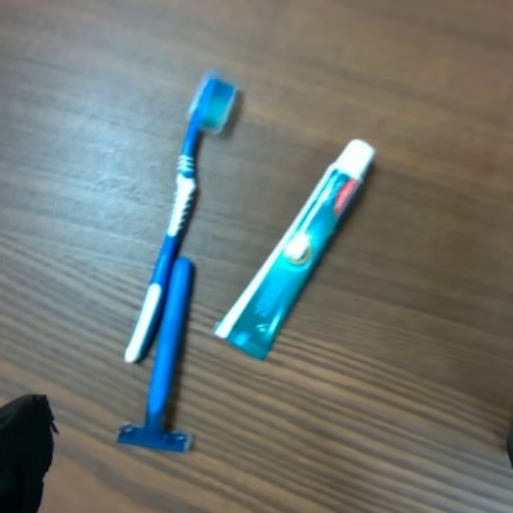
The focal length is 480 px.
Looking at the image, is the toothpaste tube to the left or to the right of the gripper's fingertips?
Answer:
left
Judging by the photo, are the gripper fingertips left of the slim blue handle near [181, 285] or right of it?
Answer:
right
